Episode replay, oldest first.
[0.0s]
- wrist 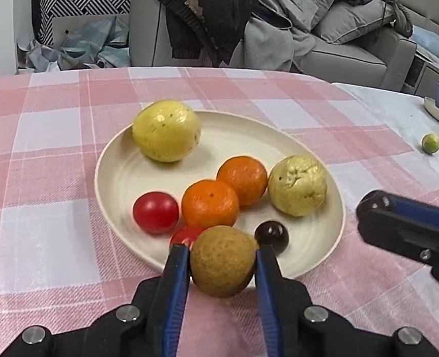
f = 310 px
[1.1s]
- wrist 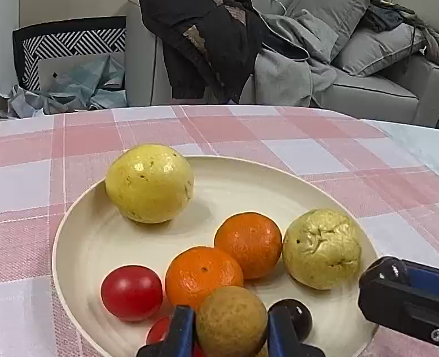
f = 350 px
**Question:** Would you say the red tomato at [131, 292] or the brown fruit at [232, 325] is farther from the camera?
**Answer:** red tomato

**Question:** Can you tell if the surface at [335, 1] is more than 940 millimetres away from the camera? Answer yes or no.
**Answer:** Yes.

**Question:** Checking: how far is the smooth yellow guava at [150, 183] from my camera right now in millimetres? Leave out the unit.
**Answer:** 201

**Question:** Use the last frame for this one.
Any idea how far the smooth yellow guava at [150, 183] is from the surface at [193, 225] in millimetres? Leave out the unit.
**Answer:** 51

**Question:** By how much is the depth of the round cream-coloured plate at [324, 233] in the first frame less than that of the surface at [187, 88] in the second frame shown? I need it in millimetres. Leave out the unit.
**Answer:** 663

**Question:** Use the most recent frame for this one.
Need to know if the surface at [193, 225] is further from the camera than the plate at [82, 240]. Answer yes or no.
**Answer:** Yes.

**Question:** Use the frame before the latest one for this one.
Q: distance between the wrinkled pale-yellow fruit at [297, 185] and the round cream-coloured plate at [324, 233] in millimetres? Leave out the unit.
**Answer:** 44

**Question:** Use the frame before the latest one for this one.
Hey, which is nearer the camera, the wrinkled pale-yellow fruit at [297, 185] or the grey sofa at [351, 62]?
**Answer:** wrinkled pale-yellow fruit

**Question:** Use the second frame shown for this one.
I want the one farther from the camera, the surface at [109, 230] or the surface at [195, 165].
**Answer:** surface at [195, 165]

